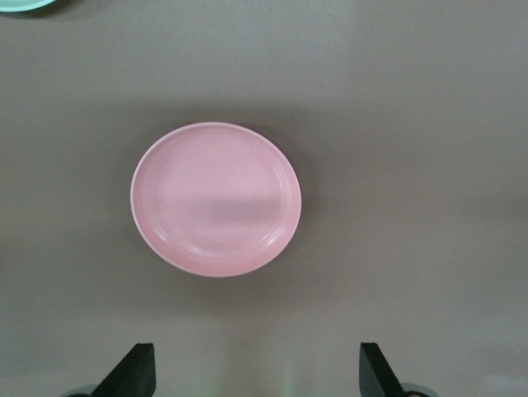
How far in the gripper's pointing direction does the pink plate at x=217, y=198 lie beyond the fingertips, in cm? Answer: Approx. 27.1 centimetres.
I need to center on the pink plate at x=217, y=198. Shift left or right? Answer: I'm going with left.
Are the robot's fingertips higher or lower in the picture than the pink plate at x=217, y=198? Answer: In the picture, the robot's fingertips appear lower than the pink plate at x=217, y=198.
